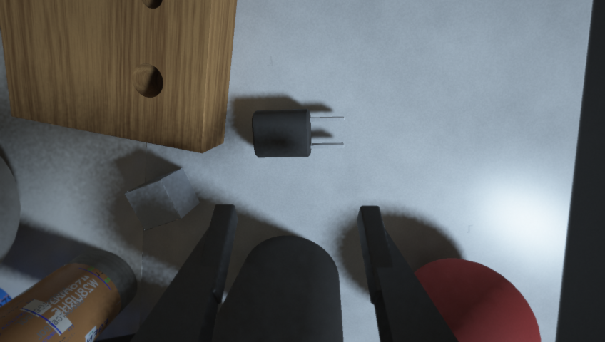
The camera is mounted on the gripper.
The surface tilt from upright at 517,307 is 27 degrees.
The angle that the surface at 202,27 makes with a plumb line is 90 degrees.
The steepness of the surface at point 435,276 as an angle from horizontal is 90 degrees.
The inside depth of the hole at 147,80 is 2 centimetres.
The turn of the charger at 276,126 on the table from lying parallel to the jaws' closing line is 3 degrees.
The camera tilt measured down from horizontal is 73 degrees.
